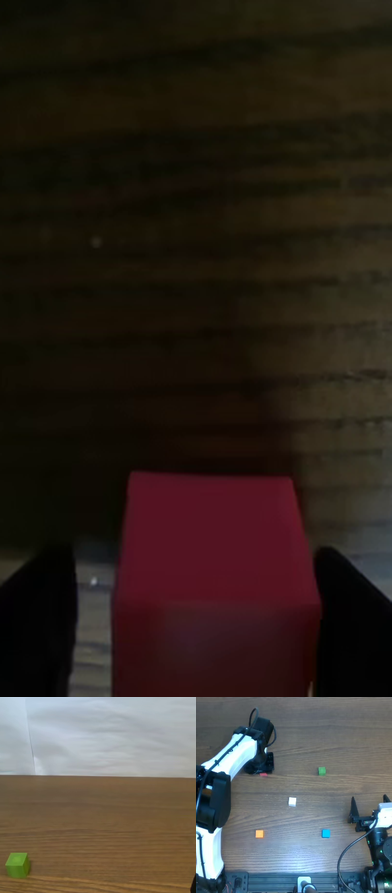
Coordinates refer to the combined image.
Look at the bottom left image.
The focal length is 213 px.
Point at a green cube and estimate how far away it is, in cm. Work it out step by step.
Position in the image: (17, 864)
Edge pixels: (5, 865), (30, 865)
Apparent size = 30 - 5 = 25 px
True size: about 3.6 cm
Distance = focal length * true size / apparent size = 213 * 3.6 / 25 = 30.7 cm
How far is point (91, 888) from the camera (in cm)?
29.8
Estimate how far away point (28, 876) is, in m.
0.320
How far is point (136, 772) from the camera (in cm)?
62.3
